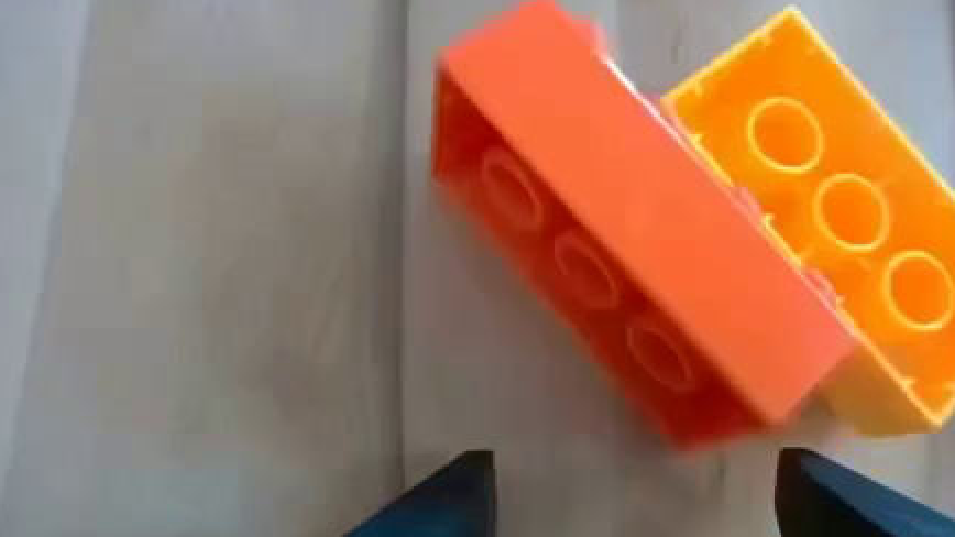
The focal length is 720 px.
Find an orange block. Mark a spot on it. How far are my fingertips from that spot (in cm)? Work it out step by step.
Where the fingertips would meet: at (655, 490), depth ≈ 10.9 cm
Orange block: at (714, 331), depth ≈ 8.7 cm
Ahead = object depth - fingertip depth = 8.7 - 10.9 = -2.2 cm
Right of the fingertips ≈ 0.5 cm
Down from the fingertips ≈ -2.3 cm
Total distance = √(ahead² + right² + down²) = √((-2.2)² + 0.5² + (-2.3)²) = 3.2 cm
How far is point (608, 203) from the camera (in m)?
0.087
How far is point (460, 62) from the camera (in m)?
0.087
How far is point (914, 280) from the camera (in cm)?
10.6
